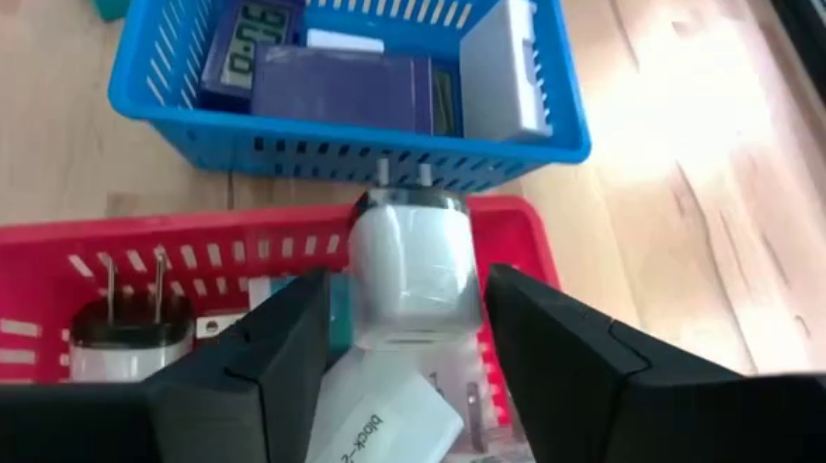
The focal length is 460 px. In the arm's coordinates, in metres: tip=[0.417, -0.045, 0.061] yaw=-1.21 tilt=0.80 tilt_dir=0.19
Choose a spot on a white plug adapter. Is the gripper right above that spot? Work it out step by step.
White plug adapter: at (410, 271)
Where the gripper would land: (418, 289)
Offset right in the picture ≈ -0.005 m
Offset up in the picture ≈ 0.001 m
Picture right, in the arm's axes = (cos(yaw), sin(yaw)) = (cos(-1.21), sin(-1.21)) = (0.353, -0.936)
Picture up, in the arm's axes = (-sin(yaw), cos(yaw)) = (0.936, 0.353)
Move = offset right * picture right + offset up * picture up = -0.005 * (0.353, -0.936) + 0.001 * (0.936, 0.353) = (-0.001, 0.005) m
Target = tip + move = (0.417, -0.045) + (-0.001, 0.005) = (0.416, -0.040) m
Distance to move = sqrt((-0.001)^2 + 0.005^2) = 0.005 m
Lined up (within 0.02 m)? 0.005 < 0.02, so yes
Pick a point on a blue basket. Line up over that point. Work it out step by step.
Blue basket: at (347, 145)
Where the gripper would land: (418, 289)
Offset right in the picture ≈ -0.016 m
Offset up in the picture ≈ 0.051 m
Picture right, in the arm's axes = (cos(yaw), sin(yaw)) = (cos(-1.21), sin(-1.21)) = (0.353, -0.936)
Picture up, in the arm's axes = (-sin(yaw), cos(yaw)) = (0.936, 0.353)
Move = offset right * picture right + offset up * picture up = -0.016 * (0.353, -0.936) + 0.051 * (0.936, 0.353) = (0.042, 0.033) m
Target = tip + move = (0.417, -0.045) + (0.042, 0.033) = (0.459, -0.012) m
Distance to move = sqrt(0.042^2 + 0.033^2) = 0.053 m
Already lined up (within 0.02 m)? 0.053 >= 0.02, so no
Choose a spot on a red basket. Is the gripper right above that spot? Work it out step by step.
Red basket: at (11, 265)
Where the gripper would land: (418, 289)
Offset right in the picture ≈ -0.102 m
Offset up in the picture ≈ 0.007 m
Picture right, in the arm's axes = (cos(yaw), sin(yaw)) = (cos(-1.21), sin(-1.21)) = (0.353, -0.936)
Picture up, in the arm's axes = (-sin(yaw), cos(yaw)) = (0.936, 0.353)
Move = offset right * picture right + offset up * picture up = -0.102 * (0.353, -0.936) + 0.007 * (0.936, 0.353) = (-0.029, 0.098) m
Target = tip + move = (0.417, -0.045) + (-0.029, 0.098) = (0.388, 0.053) m
Distance to move = sqrt((-0.029)^2 + 0.098^2) = 0.102 m
Lined up (within 0.02 m)? 0.102 >= 0.02, so no
